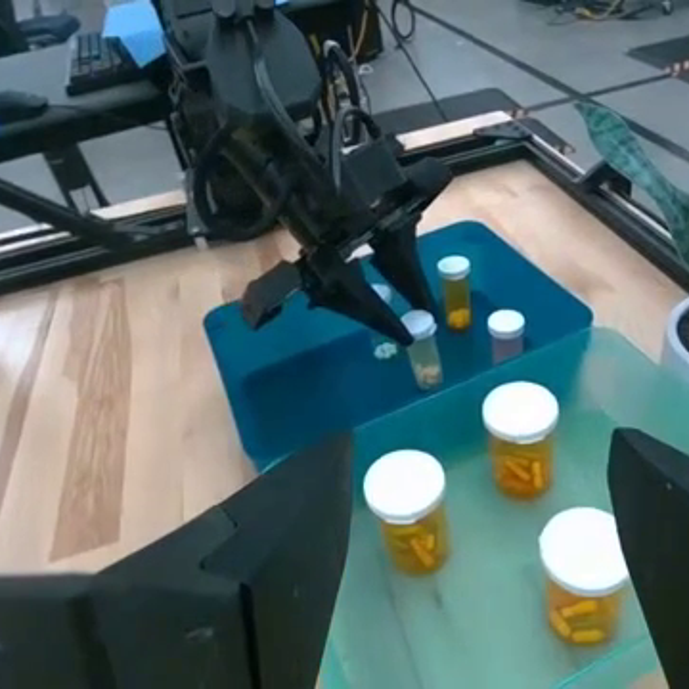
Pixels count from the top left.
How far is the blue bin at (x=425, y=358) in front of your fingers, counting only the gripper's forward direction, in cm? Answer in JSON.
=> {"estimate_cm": 34.0}
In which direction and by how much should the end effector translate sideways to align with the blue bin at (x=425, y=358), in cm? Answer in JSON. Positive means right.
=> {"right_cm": -0.6}
